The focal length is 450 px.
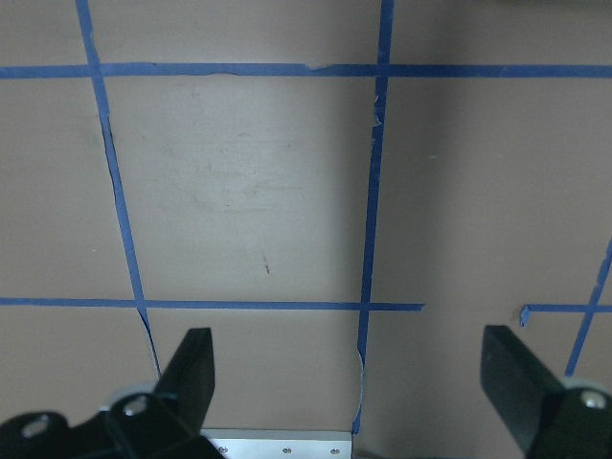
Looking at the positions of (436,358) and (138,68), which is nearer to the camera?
(138,68)

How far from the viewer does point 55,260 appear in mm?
455

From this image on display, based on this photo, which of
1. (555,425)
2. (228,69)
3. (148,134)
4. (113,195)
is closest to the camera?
(555,425)

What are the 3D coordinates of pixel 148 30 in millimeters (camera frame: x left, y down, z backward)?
(125, -159, -358)

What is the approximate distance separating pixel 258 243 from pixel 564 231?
0.30 metres

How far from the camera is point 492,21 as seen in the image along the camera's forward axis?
1.141ft

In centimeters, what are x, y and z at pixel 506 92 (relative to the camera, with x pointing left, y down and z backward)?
(-16.7, -11.5, -37.1)

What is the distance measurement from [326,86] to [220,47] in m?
0.09

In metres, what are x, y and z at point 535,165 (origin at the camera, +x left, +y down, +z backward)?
(-0.206, -0.058, -0.398)

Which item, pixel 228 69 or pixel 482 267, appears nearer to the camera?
pixel 228 69

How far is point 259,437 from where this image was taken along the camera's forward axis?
0.55 m

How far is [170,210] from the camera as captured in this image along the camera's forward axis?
1.396 ft

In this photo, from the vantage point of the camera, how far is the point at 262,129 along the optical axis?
1.278 feet

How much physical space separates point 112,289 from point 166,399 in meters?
0.40

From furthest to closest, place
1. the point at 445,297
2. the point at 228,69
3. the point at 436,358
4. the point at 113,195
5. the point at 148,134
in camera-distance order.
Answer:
the point at 436,358 → the point at 445,297 → the point at 113,195 → the point at 148,134 → the point at 228,69

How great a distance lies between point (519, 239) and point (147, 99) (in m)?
0.36

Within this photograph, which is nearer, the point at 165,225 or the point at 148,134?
the point at 148,134

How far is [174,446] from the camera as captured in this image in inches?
3.14

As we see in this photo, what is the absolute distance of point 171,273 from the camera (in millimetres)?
457

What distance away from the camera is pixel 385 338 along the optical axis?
48.8 cm

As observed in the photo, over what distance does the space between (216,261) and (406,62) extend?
254 millimetres

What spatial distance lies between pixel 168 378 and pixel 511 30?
1.198ft

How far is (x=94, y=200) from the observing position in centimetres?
42.4
